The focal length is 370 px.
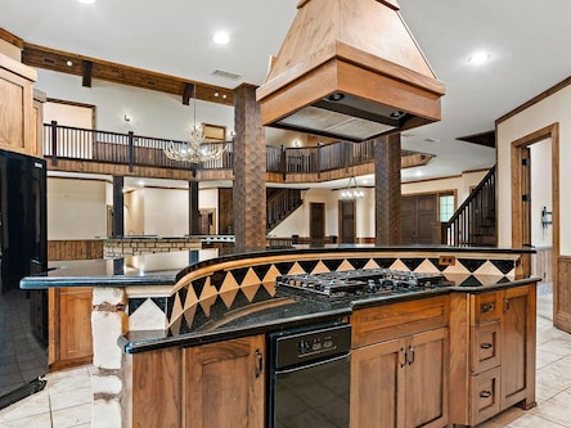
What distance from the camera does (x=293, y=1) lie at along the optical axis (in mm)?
2951

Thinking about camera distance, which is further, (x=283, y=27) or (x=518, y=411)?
(x=283, y=27)

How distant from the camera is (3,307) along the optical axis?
2.55 m

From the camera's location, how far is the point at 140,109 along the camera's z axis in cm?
1190

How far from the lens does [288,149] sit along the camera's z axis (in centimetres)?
1137

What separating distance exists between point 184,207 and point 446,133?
9.76 m

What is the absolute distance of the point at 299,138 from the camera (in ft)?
49.5

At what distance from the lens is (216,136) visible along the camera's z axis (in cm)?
1333

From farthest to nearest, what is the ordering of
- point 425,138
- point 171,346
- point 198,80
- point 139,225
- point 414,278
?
point 139,225, point 425,138, point 198,80, point 414,278, point 171,346

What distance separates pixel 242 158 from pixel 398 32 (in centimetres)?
264

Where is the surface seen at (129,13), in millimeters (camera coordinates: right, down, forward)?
(-1257, -1606, 3112)

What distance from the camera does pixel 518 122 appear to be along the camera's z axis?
5441 mm

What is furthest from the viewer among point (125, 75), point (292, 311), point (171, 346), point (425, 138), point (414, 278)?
point (125, 75)

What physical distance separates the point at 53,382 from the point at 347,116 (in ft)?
10.1

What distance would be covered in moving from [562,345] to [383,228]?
2.77 metres

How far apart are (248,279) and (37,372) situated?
1920 mm

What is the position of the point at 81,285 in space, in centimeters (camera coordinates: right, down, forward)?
(-64, 23, 116)

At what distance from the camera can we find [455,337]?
211 cm

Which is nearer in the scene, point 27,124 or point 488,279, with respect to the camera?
point 488,279

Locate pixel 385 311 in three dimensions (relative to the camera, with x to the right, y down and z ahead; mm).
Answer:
(497, 489, 1824)

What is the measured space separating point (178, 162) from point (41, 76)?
3954 millimetres

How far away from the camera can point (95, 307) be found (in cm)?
126

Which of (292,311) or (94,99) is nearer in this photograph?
(292,311)
